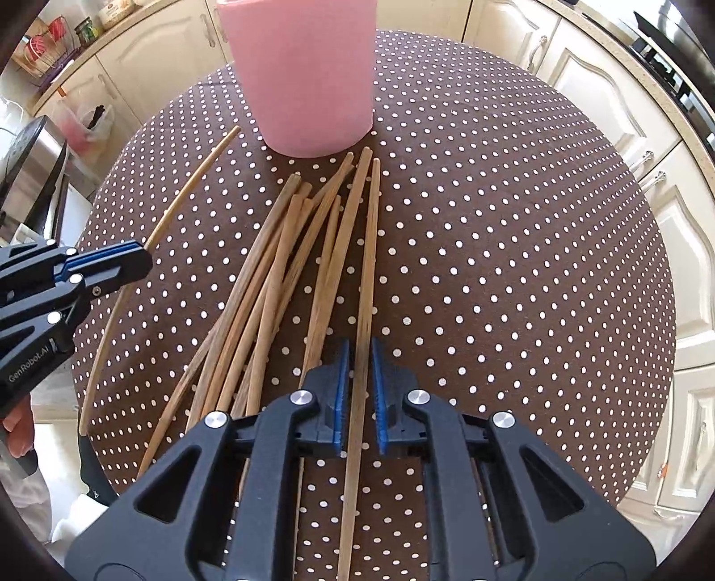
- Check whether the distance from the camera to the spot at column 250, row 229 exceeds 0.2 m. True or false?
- false
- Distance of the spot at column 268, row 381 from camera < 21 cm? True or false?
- true
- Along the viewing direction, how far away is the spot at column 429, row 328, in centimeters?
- The range from the camera to the spot at column 429, row 328 is 14.1 cm.
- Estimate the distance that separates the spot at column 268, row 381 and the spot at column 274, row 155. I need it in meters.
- The direct distance between the spot at column 268, row 381 and the spot at column 274, row 155 works out to 0.147 m.
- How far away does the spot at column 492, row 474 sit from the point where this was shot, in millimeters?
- The spot at column 492, row 474 is at a depth of 53 mm.
